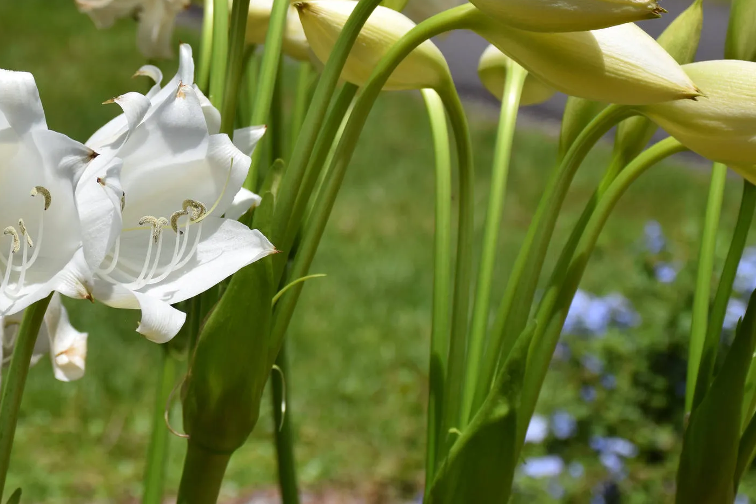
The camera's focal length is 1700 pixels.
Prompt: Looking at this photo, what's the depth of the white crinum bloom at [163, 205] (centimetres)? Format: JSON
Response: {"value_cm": 62.7}

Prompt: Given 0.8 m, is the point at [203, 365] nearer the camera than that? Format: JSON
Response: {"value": true}

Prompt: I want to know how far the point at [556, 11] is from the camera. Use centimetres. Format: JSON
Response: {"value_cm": 55.2}

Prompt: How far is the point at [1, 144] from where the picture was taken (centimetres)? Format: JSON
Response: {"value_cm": 58.8}

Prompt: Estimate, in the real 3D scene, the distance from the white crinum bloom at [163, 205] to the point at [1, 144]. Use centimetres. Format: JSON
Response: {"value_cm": 7.1}

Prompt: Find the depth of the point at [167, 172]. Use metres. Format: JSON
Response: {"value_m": 0.612}

